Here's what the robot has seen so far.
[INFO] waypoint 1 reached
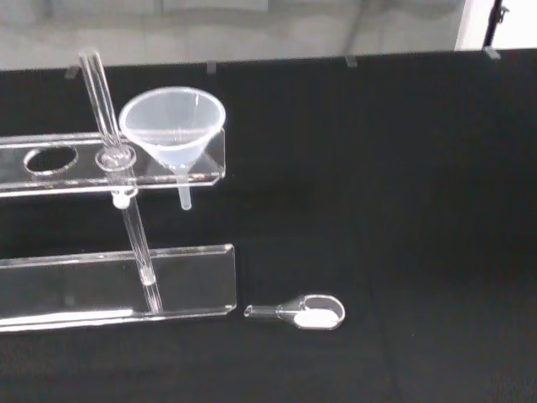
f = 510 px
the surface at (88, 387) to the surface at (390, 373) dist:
0.291 m
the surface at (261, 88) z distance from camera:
0.925 m
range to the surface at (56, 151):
0.485 m
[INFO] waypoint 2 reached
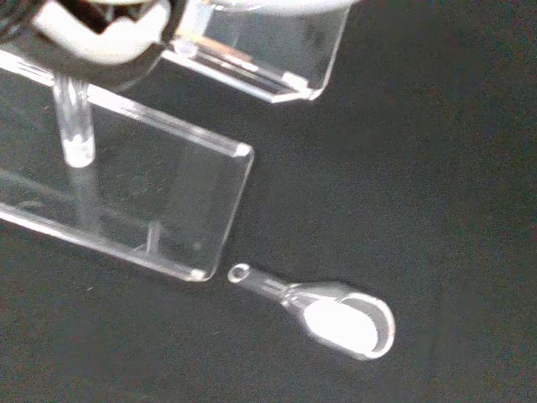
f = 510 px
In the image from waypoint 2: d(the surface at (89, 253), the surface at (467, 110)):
0.309 m
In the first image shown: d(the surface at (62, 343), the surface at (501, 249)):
0.509 m
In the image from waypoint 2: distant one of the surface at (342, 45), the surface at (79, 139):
The surface at (342, 45)
